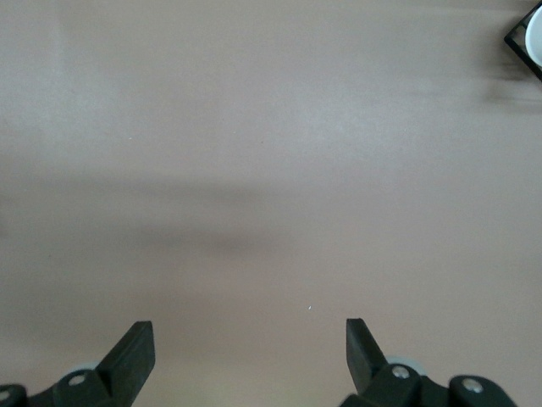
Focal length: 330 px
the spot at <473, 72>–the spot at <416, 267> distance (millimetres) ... 341
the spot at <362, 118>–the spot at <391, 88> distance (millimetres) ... 66
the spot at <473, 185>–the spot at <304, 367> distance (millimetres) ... 458
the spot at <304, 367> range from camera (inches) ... 25.0
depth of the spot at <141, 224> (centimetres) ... 60.0
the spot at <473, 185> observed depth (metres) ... 0.559
